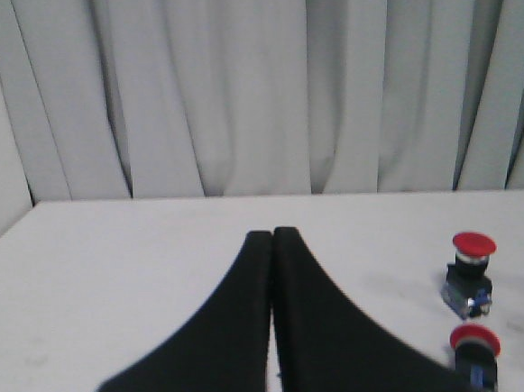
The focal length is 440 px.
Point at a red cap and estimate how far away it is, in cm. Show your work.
Location: (473, 244)
Opposite edges: (455, 244), (495, 244)
Span in the image = 495 − 455 = 40 px
Physical span ≈ 3.6 cm
Distance from the camera = focal length × physical span / span in the image = 440 × 3.6 / 40 = 39.6 cm
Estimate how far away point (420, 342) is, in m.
0.41
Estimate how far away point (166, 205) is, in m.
0.66
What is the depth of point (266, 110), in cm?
62.5
